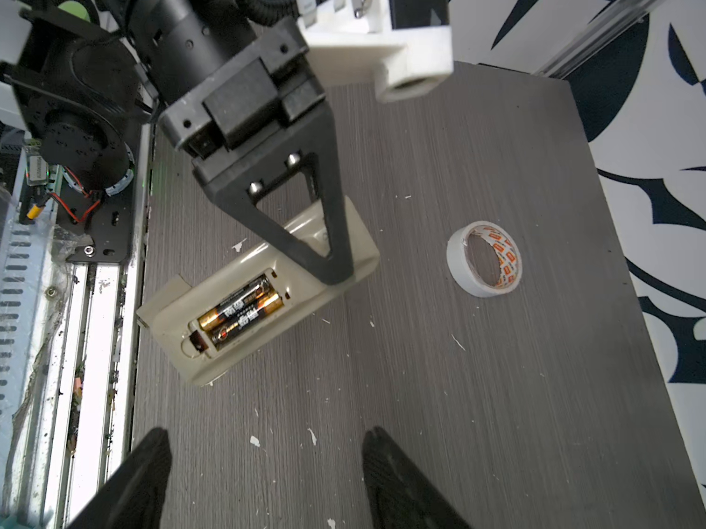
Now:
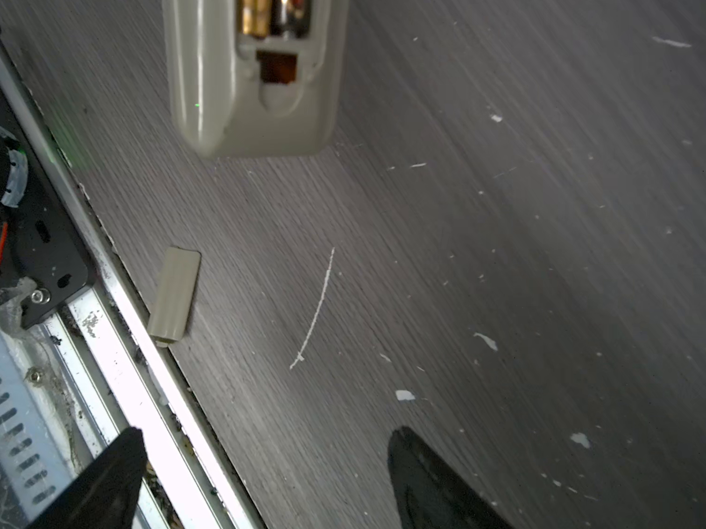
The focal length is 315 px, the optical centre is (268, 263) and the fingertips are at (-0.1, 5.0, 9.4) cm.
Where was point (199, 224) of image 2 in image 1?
[200, 273]
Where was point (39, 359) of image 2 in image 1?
[59, 284]
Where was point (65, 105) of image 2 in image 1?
[169, 164]
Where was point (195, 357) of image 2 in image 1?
[152, 344]
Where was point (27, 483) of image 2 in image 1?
out of view
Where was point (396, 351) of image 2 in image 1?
[264, 412]
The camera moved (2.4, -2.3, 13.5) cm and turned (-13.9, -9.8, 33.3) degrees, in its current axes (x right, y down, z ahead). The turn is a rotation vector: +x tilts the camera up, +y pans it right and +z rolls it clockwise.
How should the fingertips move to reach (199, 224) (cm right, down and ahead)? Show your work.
Match in image 1: (200, 273)
Lens distortion: small
Corrected for the turn = (200, 273) rotated by (13.9, 9.8, -33.3) degrees = (247, 221)
Disparity in x = 247 - 199 = 48 px
Pixels from centre = 247 - 268 = -21 px
Depth = (focal length × move right - pixels from centre × move ahead) / disparity = (315 × 2.4 - (-21) × 13.5) / 48 = (756 - (-283.5)) / 48 = 1039.5 / 48 = 21.7 cm
Right of the camera ≈ -4.8 cm
Down from the camera ≈ -2.5 cm
From the fingertips = (right, down, depth) - fingertips = (-4.8, -2.5, 21.7) - (-0.1, 5.0, 9.4) = (-4.7, -7.5, 12.3) cm
Between the fingers? no
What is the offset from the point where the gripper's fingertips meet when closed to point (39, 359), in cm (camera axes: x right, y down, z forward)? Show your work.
Match in image 1: (59, 284)
Lens distortion: small
Corrected for the turn = (59, 284) rotated by (13.9, 9.8, -33.3) degrees = (151, 298)
Disparity in x = 151 - 39 = 112 px
Pixels from centre = 151 - 268 = -117 px
Depth = (focal length × move right - pixels from centre × move ahead) / disparity = (315 × 2.4 - (-117) × 13.5) / 112 = (756 - (-1579.5)) / 112 = 2335.5 / 112 = 20.9 cm
Right of the camera ≈ -15.2 cm
Down from the camera ≈ 6.0 cm
From the fingertips = (right, down, depth) - fingertips = (-15.2, 6.0, 20.9) - (-0.1, 5.0, 9.4) = (-15.1, 1.0, 11.5) cm
Between the fingers? no
